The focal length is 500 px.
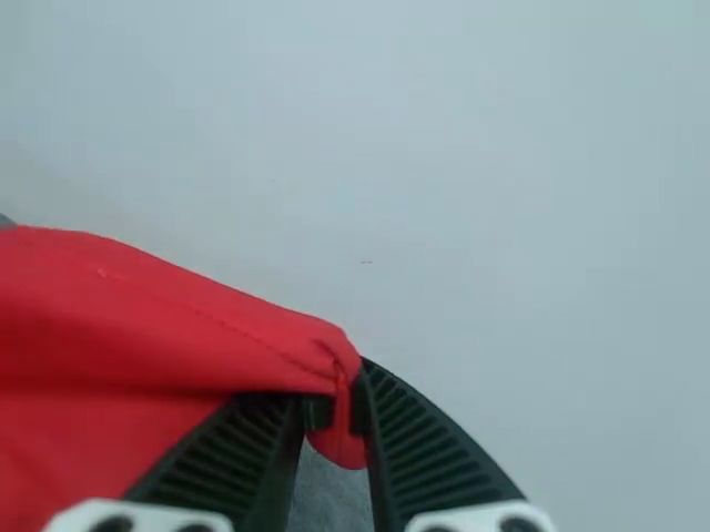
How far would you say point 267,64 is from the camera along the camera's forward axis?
0.857 ft

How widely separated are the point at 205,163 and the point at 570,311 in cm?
24.2

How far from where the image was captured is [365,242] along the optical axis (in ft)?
1.019

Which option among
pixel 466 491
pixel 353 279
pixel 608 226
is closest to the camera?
pixel 466 491

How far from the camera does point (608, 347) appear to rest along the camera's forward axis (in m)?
0.329

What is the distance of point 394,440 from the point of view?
0.317 ft

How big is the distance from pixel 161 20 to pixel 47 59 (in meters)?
0.071

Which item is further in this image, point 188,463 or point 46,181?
point 46,181

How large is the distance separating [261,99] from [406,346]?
19.0 centimetres

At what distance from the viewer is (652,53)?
0.809ft

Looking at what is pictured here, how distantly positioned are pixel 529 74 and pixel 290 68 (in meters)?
0.122

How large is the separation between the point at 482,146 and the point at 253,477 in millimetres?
223

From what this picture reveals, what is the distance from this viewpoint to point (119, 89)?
275 mm

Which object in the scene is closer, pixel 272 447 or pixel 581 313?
pixel 272 447

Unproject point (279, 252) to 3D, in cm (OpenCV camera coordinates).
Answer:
(-5.6, -0.9, 32.4)

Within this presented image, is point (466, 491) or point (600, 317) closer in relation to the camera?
point (466, 491)

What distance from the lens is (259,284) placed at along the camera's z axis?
1.119 feet

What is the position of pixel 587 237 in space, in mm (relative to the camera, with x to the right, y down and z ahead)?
(127, -17, 287)

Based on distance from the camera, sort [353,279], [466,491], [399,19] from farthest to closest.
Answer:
[353,279]
[399,19]
[466,491]

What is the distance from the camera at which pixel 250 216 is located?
311 millimetres

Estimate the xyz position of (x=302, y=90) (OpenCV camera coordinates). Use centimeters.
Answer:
(-3.3, -9.3, 26.5)

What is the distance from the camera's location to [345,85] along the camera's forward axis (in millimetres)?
261

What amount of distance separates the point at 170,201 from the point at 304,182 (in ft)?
0.288
